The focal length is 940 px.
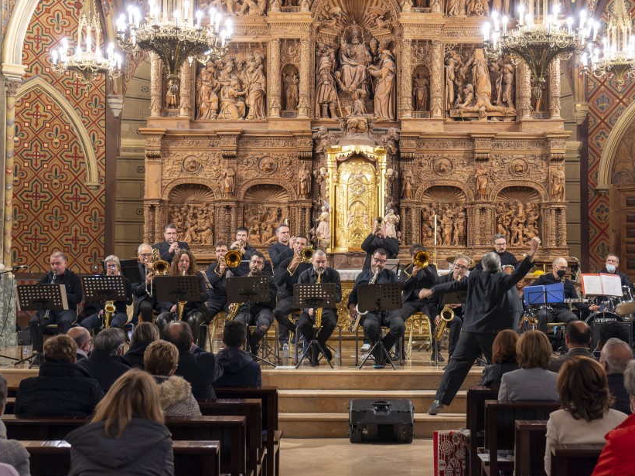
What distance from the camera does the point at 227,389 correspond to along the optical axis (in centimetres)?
657

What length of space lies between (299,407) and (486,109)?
704cm

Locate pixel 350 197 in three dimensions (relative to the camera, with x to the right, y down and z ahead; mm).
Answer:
(502, -613, 14203)

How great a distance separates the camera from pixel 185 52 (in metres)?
10.1

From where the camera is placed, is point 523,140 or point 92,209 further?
point 92,209

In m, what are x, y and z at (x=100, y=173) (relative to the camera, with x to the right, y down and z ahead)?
(-4.16, -1.24, 18.26)

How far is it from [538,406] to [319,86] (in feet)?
32.5

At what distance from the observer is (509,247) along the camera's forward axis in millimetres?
14359

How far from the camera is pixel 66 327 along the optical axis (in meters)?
10.8

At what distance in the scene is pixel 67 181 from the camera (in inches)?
708

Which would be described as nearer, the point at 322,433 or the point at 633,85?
the point at 322,433

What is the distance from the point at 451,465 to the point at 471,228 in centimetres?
796

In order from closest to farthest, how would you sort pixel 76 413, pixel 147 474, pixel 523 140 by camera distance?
1. pixel 147 474
2. pixel 76 413
3. pixel 523 140

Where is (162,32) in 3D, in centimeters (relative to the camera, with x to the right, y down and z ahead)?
(-163, -216, 993)

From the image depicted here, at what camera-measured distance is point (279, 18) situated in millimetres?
14639

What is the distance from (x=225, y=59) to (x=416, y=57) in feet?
9.84

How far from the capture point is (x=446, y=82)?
1475cm

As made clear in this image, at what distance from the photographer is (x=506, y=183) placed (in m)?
14.5

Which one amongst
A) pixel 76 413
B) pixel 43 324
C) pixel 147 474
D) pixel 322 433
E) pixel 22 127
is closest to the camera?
pixel 147 474

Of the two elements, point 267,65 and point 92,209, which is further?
point 92,209

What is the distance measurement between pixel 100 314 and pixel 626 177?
1126 centimetres

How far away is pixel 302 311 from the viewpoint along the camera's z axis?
10844 mm

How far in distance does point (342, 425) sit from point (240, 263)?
3087 mm
